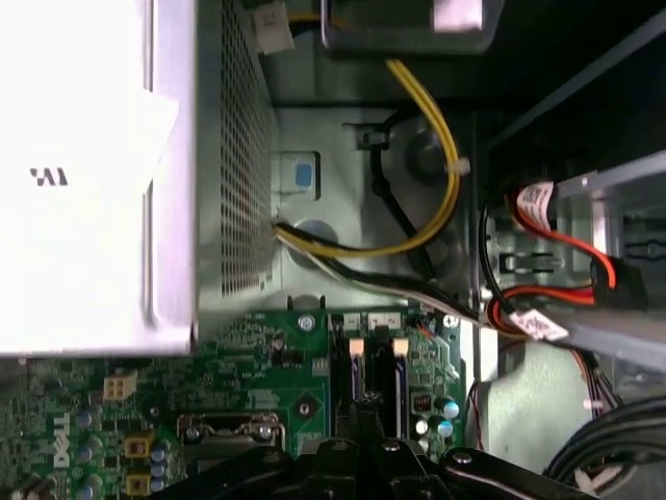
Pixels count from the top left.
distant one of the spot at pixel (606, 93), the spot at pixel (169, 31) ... The spot at pixel (606, 93)
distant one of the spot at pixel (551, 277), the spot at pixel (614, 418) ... The spot at pixel (551, 277)
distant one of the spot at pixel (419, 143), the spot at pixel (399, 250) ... The spot at pixel (419, 143)
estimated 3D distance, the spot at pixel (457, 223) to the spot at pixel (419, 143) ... 1.9 in
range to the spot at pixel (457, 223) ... 8.8 in
